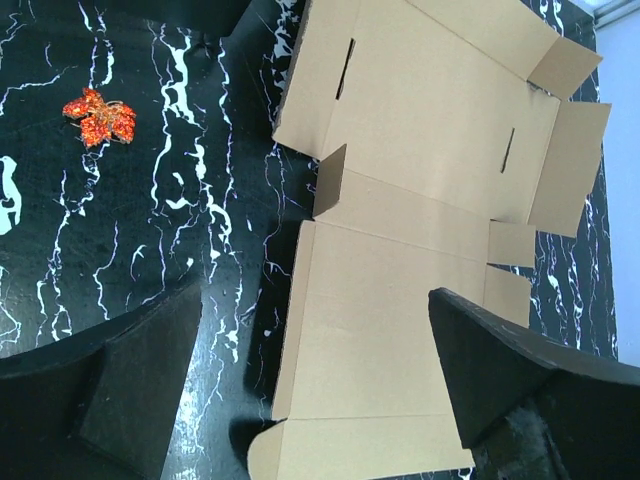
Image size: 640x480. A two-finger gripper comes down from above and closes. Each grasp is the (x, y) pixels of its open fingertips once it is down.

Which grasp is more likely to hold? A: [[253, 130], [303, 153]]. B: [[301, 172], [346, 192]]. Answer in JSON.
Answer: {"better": "B", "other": "misses"}

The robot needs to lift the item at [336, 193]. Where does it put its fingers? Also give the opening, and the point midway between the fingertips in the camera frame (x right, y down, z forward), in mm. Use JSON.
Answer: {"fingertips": [[322, 220], [327, 146]], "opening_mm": 69, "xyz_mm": [3, -55, 351]}

